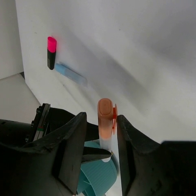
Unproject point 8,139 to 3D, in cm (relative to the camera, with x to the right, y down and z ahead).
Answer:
(-10.7, 5.0, 19.7)

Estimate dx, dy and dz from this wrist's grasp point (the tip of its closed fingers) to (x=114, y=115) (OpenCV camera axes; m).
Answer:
(0.013, -0.002, 0.002)

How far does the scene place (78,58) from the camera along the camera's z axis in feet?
1.232

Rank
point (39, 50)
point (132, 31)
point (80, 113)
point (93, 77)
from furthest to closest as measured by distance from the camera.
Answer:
point (39, 50), point (93, 77), point (132, 31), point (80, 113)

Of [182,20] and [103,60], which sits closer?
[182,20]

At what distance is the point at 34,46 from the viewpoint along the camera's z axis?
0.541 meters

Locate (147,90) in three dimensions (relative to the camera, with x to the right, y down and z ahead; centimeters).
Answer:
(8.1, -1.3, 26.1)

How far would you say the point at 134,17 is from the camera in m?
0.227

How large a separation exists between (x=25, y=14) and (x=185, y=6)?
47.6 cm

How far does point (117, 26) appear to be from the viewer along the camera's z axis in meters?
0.255

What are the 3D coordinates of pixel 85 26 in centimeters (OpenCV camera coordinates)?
(-2.5, -13.9, 31.4)

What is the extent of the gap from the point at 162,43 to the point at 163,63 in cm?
2.7

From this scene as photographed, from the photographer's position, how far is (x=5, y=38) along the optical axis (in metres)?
0.647

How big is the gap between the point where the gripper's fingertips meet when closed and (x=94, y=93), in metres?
0.235

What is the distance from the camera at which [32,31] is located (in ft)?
1.668

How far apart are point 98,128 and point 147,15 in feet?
0.535

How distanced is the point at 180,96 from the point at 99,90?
0.603ft

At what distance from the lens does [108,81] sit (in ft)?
1.074

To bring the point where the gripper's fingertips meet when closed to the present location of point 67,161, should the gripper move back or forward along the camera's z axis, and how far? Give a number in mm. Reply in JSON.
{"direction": "back", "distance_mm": 65}

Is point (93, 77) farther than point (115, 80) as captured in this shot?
Yes

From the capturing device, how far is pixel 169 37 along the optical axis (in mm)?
201

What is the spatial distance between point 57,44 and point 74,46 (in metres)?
0.081

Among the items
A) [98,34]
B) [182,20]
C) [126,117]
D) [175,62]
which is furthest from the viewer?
[126,117]

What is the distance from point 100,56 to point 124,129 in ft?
0.779

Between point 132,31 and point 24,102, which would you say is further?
point 24,102

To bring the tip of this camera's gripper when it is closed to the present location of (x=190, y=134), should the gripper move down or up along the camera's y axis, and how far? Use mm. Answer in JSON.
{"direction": "down", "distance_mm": 37}

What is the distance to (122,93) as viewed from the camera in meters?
0.310
